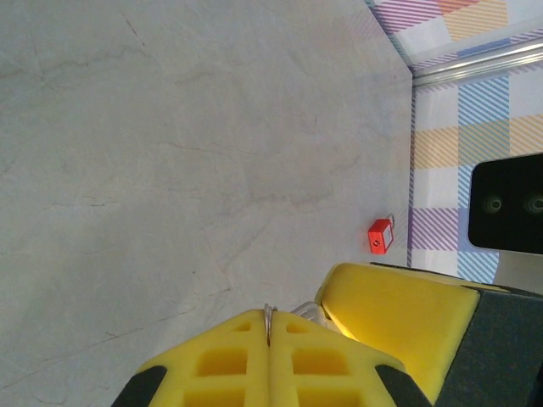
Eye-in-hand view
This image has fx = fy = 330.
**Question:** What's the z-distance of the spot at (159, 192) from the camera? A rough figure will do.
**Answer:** roughly 9 in

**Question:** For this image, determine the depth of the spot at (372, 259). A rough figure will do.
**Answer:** roughly 20 in

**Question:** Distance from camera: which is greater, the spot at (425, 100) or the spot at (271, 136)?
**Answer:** the spot at (425, 100)

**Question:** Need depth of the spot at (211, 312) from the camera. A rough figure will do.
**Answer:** roughly 10 in

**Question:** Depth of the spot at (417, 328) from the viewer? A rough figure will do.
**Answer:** roughly 3 in

